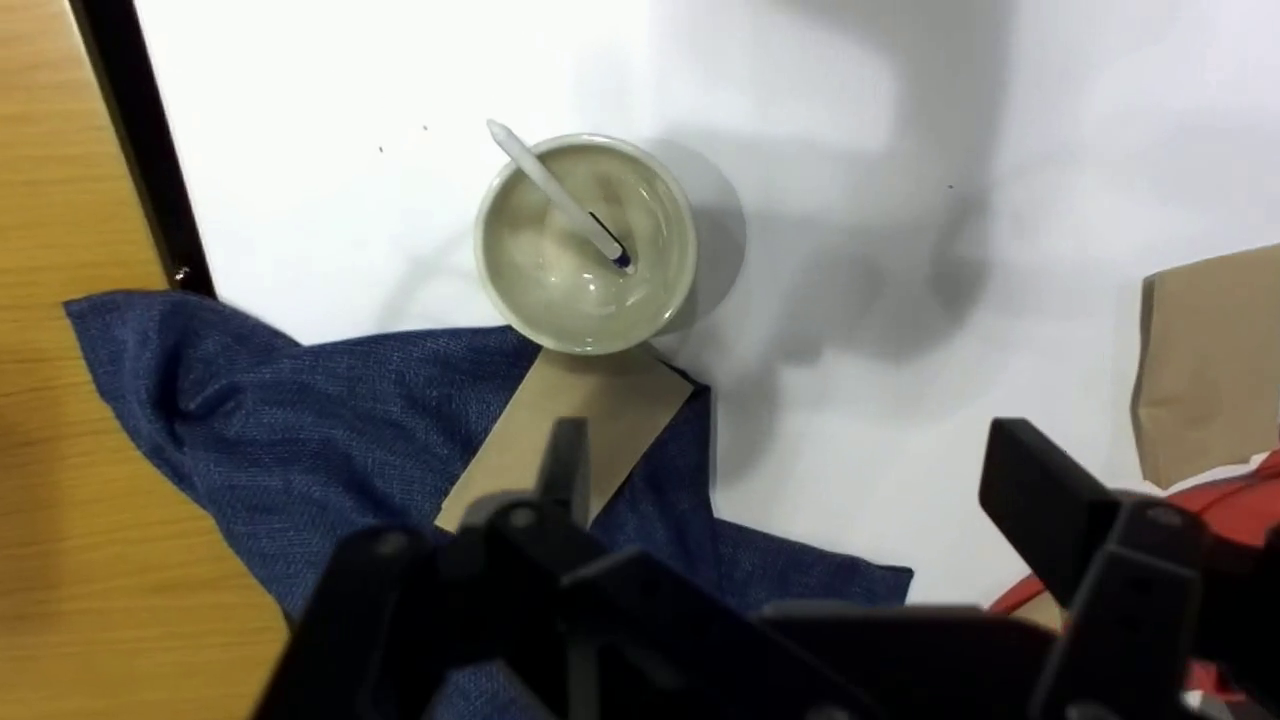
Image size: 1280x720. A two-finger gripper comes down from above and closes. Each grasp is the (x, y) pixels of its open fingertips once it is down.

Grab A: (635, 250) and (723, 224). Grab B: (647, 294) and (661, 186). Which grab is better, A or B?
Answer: A

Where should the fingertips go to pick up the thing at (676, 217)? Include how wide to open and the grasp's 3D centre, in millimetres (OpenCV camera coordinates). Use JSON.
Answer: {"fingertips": [[565, 247], [704, 283]], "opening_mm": 90, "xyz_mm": [-6, -61, 458]}

